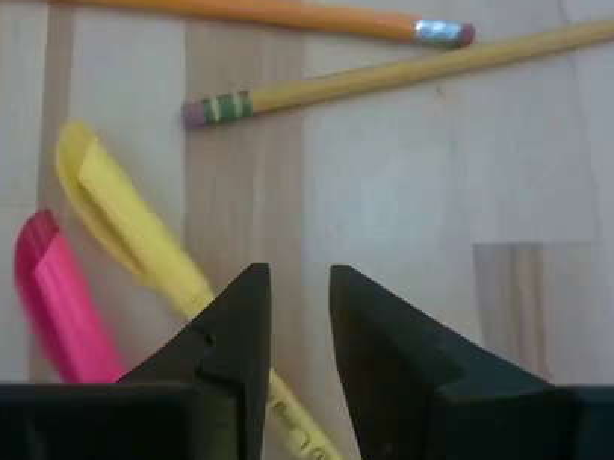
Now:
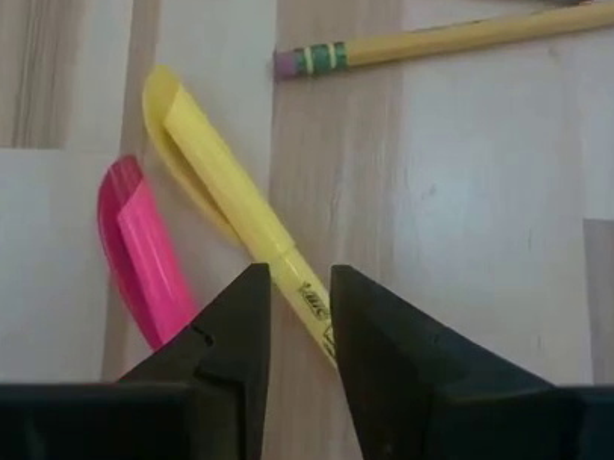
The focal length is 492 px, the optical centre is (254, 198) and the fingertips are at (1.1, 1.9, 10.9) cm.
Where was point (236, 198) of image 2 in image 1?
[152, 246]
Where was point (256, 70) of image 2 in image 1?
[166, 120]
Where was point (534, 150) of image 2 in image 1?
[427, 183]
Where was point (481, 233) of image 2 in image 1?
[385, 262]
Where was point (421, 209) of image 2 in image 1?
[328, 244]
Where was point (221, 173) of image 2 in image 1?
[136, 222]
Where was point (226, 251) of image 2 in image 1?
[143, 297]
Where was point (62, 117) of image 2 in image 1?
out of view
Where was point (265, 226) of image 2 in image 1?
[180, 271]
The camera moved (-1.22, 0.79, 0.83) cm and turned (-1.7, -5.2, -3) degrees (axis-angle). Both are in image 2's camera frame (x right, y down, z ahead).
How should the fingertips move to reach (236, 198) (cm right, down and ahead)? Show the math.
Same point in image 1: (152, 246)
Lens distortion: small
Corrected for the turn = (152, 246) rotated by (1.7, 5.2, 3) degrees = (196, 227)
Disparity in x = 196 - 236 = -40 px
Pixels from centre = 196 - 254 = -58 px
Depth = (focal length * move right - pixels from centre * move ahead) / disparity = (492 * (-1.22) - (-58) * 0.83) / (-40) = (-600.24 - (-48.14)) / (-40) = -552.1 / (-40) = 13.8 cm
Right of the camera = (x - centre x) * depth / focal length = (236 - 254) * 13.8 / 492 = -0.5 cm
Down from the camera = (y - centre y) * depth / focal length = (198 - 198) * 13.8 / 492 = 0.0 cm
From the fingertips = (right, down, depth) - fingertips = (-0.5, 0.0, 13.8) - (1.1, 1.9, 10.9) = (-1.6, -1.9, 2.9) cm
Between the fingers? no
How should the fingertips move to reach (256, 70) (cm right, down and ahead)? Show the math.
Same point in image 1: (166, 120)
Lens distortion: small
Corrected for the turn = (166, 120) rotated by (1.7, 5.2, 3) degrees = (216, 103)
Disparity in x = 216 - 256 = -40 px
Pixels from centre = 216 - 254 = -38 px
Depth = (focal length * move right - pixels from centre * move ahead) / disparity = (492 * (-1.22) - (-38) * 0.83) / (-40) = (-600.24 - (-31.54)) / (-40) = -568.7 / (-40) = 14.2 cm
Right of the camera = (x - centre x) * depth / focal length = (256 - 254) * 14.2 / 492 = 0.1 cm
Down from the camera = (y - centre y) * depth / focal length = (70 - 198) * 14.2 / 492 = -3.7 cm
From the fingertips = (right, down, depth) - fingertips = (0.1, -3.7, 14.2) - (1.1, 1.9, 10.9) = (-1.0, -5.6, 3.3) cm
Between the fingers? no
